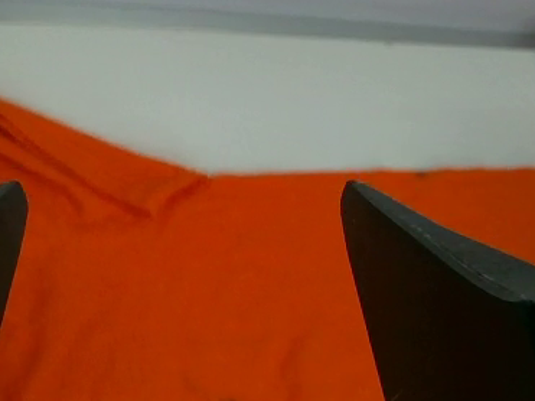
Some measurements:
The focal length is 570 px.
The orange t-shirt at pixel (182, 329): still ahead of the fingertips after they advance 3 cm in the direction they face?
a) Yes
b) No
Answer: a) Yes
